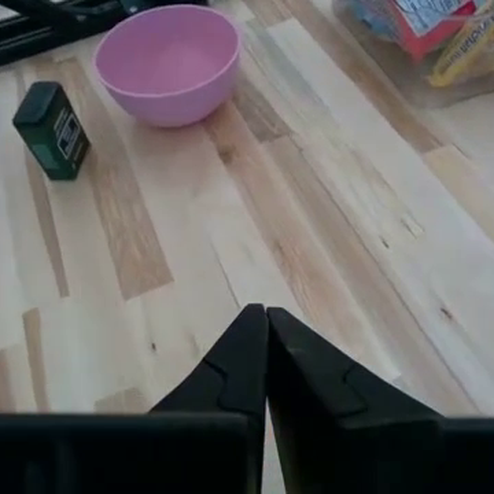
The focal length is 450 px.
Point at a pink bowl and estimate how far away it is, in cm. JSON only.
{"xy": [165, 59], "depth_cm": 50.6}
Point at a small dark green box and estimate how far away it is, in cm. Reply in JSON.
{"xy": [47, 124], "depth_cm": 40.6}
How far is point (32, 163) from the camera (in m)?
0.484
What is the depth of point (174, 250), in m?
0.406
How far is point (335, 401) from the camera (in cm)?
6.2
